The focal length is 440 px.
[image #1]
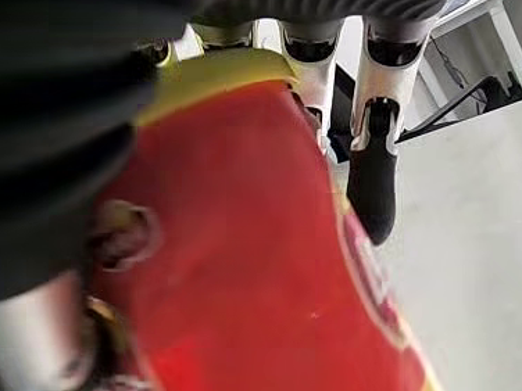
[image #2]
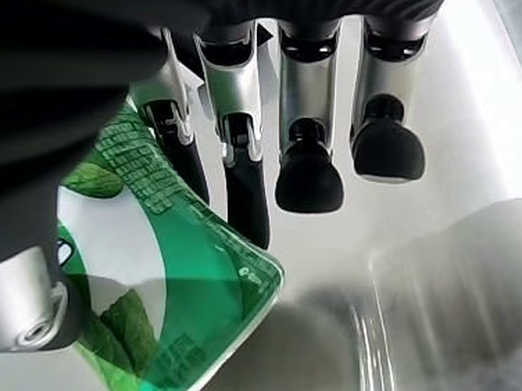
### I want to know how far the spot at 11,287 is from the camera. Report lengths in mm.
around 68 mm

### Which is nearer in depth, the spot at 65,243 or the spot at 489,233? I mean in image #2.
the spot at 65,243

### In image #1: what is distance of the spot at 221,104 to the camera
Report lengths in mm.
around 86 mm

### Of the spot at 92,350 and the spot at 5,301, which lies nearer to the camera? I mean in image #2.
the spot at 5,301

